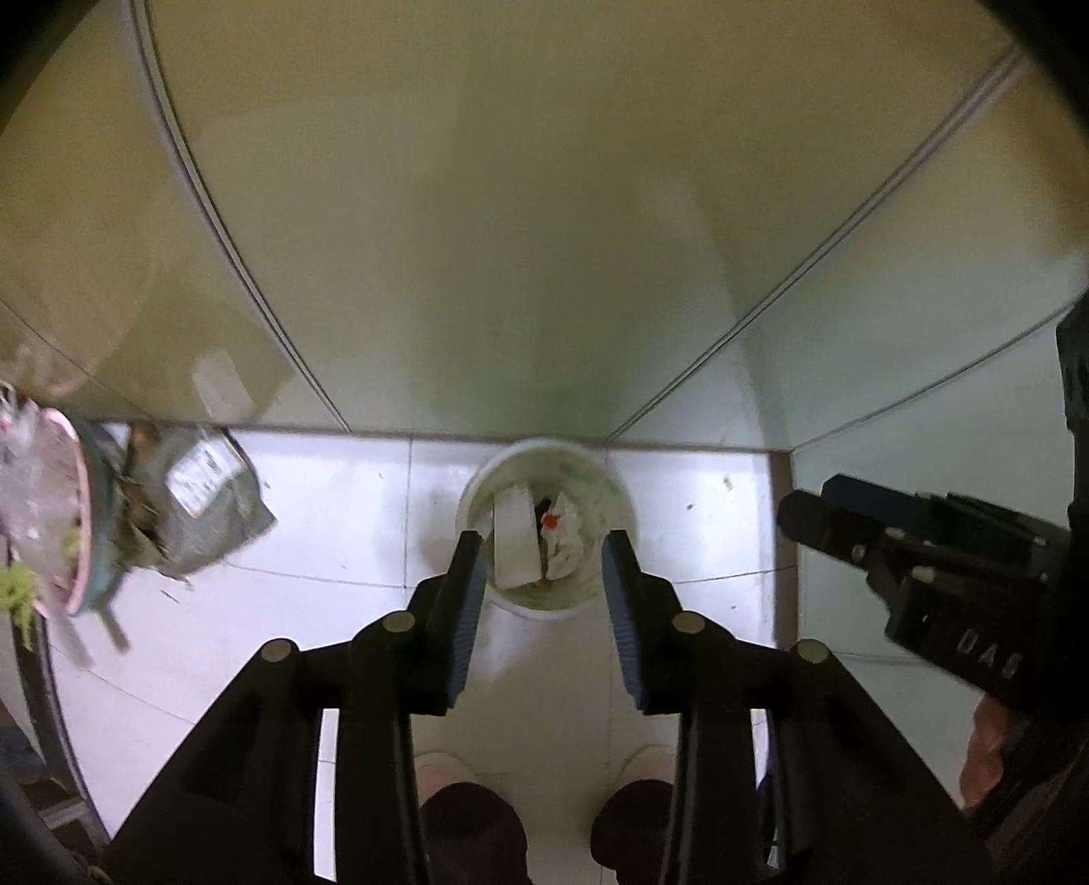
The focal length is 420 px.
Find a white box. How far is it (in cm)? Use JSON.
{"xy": [512, 542], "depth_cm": 47.6}
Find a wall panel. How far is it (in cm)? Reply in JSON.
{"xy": [477, 273], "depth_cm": 22.8}
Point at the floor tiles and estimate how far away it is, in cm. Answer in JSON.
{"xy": [695, 491], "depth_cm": 62.9}
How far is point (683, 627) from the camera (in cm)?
7.5
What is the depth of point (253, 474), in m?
0.490
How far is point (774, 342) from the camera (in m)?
0.302
